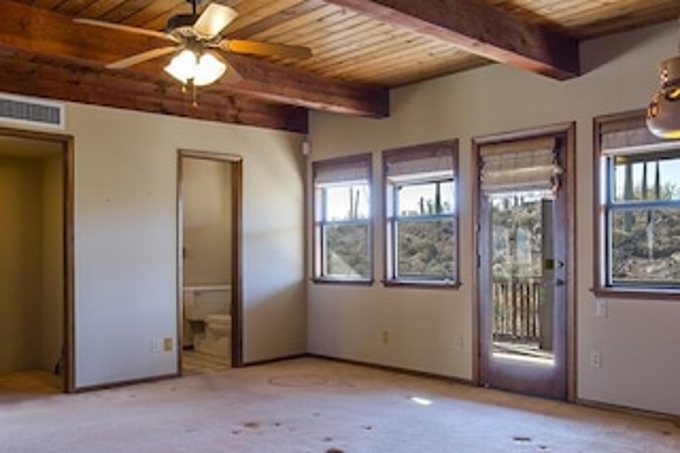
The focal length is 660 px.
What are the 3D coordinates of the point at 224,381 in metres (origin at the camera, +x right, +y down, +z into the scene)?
(-1.06, 1.43, 6.00)

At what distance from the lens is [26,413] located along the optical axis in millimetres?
4895

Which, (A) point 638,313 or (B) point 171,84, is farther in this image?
(B) point 171,84

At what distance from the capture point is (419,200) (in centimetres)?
642

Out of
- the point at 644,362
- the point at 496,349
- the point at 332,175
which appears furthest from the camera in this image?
the point at 332,175

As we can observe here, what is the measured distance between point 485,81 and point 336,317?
2850 millimetres

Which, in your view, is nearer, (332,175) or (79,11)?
(79,11)

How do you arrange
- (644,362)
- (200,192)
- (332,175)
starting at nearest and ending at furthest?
1. (644,362)
2. (332,175)
3. (200,192)

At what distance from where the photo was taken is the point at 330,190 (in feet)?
23.9

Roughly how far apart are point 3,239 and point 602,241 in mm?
5725

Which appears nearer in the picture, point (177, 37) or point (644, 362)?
point (177, 37)

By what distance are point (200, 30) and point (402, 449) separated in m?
2.69

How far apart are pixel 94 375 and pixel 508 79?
14.3ft

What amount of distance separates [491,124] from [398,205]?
130 cm

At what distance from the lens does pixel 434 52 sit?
542 cm

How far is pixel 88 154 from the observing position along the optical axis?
5.80 metres

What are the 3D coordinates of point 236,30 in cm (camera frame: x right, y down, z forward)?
(-73, -138, 482)

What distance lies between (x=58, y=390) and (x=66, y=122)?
232 centimetres

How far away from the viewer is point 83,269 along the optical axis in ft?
18.8

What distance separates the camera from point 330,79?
613 cm

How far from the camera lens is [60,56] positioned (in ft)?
14.7

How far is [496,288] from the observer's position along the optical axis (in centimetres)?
573

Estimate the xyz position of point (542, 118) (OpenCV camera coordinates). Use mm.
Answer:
(1632, -859, 5380)
